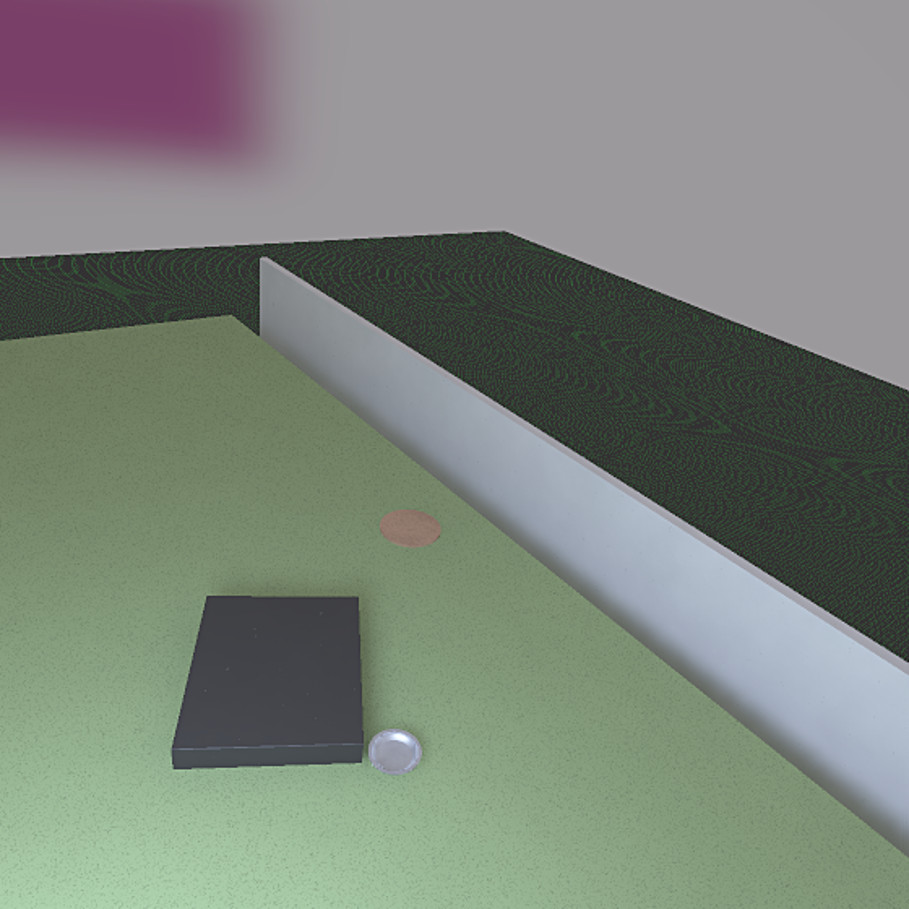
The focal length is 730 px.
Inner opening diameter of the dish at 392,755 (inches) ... 1.9
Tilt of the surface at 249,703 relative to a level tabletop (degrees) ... 0
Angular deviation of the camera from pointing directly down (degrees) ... 61
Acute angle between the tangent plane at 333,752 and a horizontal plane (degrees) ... 88
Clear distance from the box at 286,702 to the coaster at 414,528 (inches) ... 6.4
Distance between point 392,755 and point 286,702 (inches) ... 4.9
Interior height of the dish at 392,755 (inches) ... 0.3
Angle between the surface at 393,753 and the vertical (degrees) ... 90
